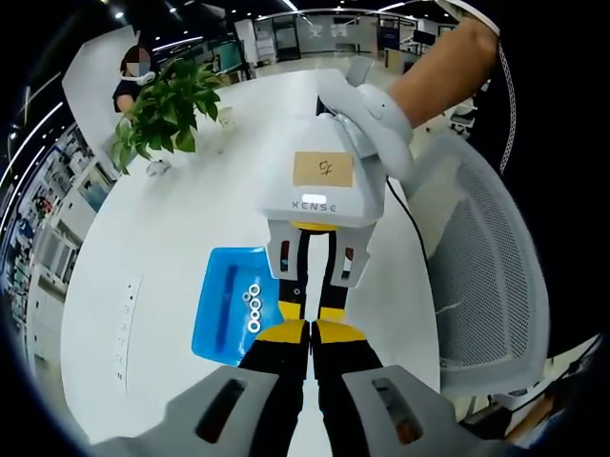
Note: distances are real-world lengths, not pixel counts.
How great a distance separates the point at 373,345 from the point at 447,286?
0.179 metres

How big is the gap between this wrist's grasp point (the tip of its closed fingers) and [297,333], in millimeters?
24

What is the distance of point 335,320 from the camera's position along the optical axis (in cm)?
16.6

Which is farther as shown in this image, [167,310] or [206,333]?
[167,310]

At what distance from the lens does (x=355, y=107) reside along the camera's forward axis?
0.077m

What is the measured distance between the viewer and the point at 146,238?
15.44 inches

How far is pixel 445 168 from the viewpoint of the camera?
306 mm

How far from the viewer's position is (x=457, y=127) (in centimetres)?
150.5

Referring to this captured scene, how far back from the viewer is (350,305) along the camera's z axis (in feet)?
0.895

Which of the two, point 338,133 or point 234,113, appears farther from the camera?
point 234,113

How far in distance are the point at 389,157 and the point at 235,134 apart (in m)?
0.678

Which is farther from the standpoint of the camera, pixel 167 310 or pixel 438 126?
pixel 438 126

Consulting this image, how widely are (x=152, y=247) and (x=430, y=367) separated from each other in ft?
1.957

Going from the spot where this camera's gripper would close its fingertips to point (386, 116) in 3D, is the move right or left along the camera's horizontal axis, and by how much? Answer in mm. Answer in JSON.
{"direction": "right", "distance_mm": 30}

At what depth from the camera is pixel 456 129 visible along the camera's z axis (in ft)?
5.053

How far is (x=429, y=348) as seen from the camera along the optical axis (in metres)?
0.214

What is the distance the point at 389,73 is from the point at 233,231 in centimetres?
502.1

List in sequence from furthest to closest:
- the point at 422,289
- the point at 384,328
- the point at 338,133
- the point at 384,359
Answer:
the point at 422,289 > the point at 384,328 > the point at 384,359 > the point at 338,133

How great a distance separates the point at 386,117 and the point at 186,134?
544 mm

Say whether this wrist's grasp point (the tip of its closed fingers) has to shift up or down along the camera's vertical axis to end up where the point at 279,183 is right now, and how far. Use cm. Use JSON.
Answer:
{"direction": "up", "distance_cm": 7.9}

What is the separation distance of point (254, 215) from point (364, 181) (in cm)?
33.1

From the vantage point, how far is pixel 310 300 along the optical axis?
0.284 metres

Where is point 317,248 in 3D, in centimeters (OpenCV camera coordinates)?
(1.3, 3.2, 33.2)

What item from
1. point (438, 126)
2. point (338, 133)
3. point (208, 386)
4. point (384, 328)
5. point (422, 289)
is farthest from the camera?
point (438, 126)

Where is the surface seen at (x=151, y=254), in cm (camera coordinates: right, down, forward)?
(-37.1, 5.8, 36.2)

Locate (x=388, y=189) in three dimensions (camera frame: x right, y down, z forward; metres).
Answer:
(0.163, -0.083, 0.391)

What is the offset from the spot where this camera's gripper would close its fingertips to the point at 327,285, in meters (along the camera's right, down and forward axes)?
(0.011, -0.012, 0.049)
